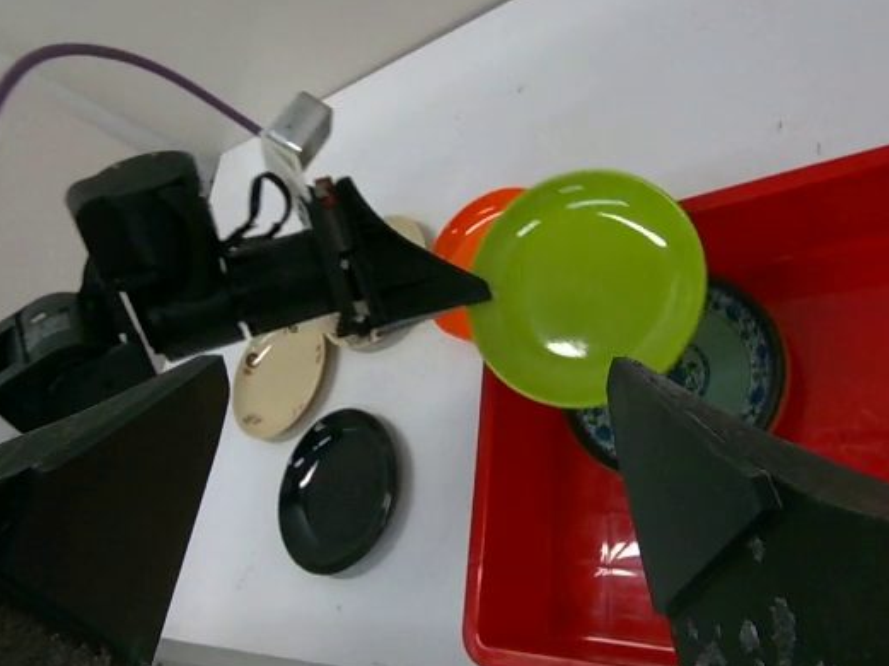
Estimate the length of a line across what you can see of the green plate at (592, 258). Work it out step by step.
True size ≈ 14.7 cm
Edges: (477, 343), (693, 229)
Apparent size = √((693 - 477)² + (343 - 229)²) = 244 px
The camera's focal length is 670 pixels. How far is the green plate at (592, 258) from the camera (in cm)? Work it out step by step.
Depth = focal length × true size / apparent size = 670 × 14.7 / 244 = 40.4 cm
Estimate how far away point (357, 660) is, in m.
0.548
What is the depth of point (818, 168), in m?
0.395
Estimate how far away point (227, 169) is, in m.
1.051
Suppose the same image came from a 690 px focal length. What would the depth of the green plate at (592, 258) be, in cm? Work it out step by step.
Depth = focal length × true size / apparent size = 690 × 14.7 / 244 = 41.6 cm
